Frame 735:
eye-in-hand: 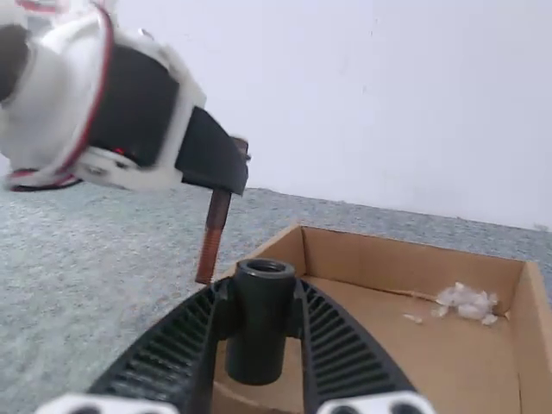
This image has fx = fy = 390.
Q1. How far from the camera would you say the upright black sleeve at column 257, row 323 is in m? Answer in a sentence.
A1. By my estimate, the upright black sleeve at column 257, row 323 is 0.111 metres from the camera.

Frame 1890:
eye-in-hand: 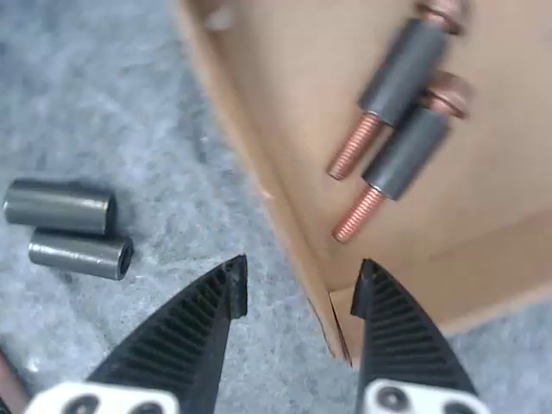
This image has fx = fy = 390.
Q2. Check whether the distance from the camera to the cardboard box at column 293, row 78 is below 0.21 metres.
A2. Yep.

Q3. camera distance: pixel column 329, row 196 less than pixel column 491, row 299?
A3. Nope.

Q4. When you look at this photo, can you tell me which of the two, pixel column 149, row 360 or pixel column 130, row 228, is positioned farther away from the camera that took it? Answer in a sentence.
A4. Of pixel column 149, row 360 and pixel column 130, row 228, the one farther from the camera is pixel column 130, row 228.

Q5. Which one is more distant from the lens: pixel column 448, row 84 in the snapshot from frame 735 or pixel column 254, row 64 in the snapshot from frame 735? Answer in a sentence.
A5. Comparing pixel column 254, row 64 in the snapshot from frame 735 and pixel column 448, row 84 in the snapshot from frame 735, the more distant object is pixel column 254, row 64 in the snapshot from frame 735.

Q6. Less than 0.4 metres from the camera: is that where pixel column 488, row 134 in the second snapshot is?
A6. Yep.

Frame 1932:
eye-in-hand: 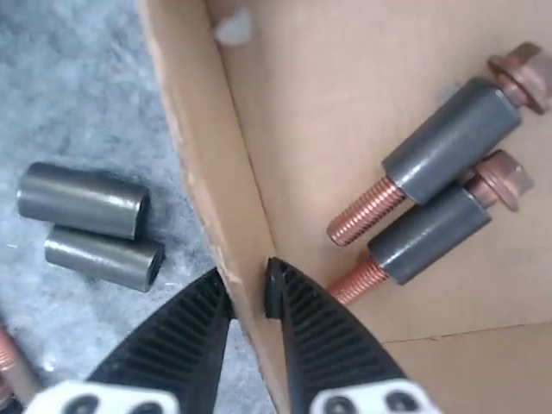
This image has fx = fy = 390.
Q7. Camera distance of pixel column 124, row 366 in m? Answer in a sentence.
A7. Seen from the camera, pixel column 124, row 366 lies at a depth of 0.083 metres.

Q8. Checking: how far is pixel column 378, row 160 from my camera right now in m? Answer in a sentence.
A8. In this image, the depth of pixel column 378, row 160 is roughly 0.132 metres.

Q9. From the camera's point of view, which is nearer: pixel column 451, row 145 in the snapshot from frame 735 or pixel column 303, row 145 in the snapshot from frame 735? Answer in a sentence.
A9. Measured from the camera, the closer of pixel column 451, row 145 in the snapshot from frame 735 and pixel column 303, row 145 in the snapshot from frame 735 is pixel column 451, row 145 in the snapshot from frame 735.

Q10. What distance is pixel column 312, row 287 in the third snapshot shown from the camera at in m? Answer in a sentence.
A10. The estimated depth of pixel column 312, row 287 in the third snapshot shown from the camera is 0.112 metres.

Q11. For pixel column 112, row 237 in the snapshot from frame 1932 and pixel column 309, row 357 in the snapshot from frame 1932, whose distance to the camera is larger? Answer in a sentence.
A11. Out of pixel column 112, row 237 in the snapshot from frame 1932 and pixel column 309, row 357 in the snapshot from frame 1932, the one further from the camera is pixel column 112, row 237 in the snapshot from frame 1932.

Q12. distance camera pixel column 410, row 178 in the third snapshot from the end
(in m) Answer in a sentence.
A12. Seen from the camera, pixel column 410, row 178 in the third snapshot from the end lies at a depth of 0.396 metres.

